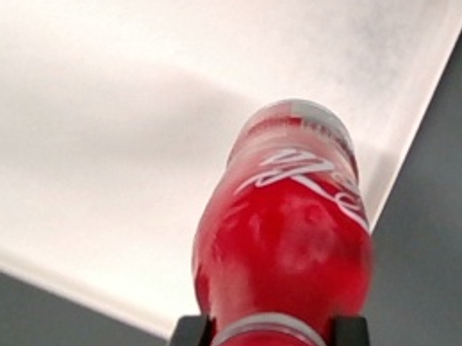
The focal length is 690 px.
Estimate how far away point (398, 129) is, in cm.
39.2
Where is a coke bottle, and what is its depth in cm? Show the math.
Position in the image: (282, 247)
Edges: (197, 303), (364, 303)
Span in the image = 364 - 197 = 167 px
Physical span: about 4.0 cm
Distance from the camera = focal length * physical span / span in the image = 690 * 4.0 / 167 = 16.5 cm
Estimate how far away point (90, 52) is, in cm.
38.8
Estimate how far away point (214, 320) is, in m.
0.146
